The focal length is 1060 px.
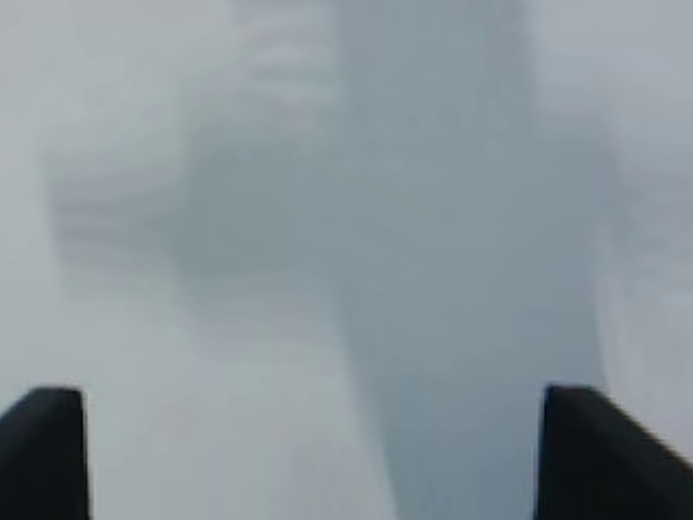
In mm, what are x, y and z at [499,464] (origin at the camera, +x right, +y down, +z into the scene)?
(40, 53, 279)

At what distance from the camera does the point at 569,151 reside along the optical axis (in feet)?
0.88

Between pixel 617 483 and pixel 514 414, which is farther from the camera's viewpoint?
pixel 514 414

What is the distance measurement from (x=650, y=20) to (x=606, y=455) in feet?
0.63

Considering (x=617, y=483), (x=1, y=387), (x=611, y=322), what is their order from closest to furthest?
(x=617, y=483) → (x=1, y=387) → (x=611, y=322)

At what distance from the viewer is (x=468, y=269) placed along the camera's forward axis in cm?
26.8

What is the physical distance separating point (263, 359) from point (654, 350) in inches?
4.07

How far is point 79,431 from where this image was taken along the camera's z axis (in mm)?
116

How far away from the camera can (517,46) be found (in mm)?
261

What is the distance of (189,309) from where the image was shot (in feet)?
0.83

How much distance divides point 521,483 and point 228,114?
122 millimetres

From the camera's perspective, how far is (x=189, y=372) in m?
0.26

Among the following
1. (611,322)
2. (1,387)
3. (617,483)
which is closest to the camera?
(617,483)

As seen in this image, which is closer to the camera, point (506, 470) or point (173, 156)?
point (173, 156)

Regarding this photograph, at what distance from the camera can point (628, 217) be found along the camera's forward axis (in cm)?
27.5

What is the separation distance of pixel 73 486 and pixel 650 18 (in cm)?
20.5

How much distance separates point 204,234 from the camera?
252 millimetres

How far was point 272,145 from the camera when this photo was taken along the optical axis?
25.2 centimetres

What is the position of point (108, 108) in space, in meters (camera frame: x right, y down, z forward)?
(-0.055, -0.035, 0.243)

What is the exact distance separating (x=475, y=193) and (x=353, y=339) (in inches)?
1.87

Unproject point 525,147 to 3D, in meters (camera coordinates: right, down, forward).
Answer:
(0.045, -0.028, 0.266)

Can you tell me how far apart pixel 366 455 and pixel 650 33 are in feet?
0.42

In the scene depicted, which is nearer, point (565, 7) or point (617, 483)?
point (617, 483)
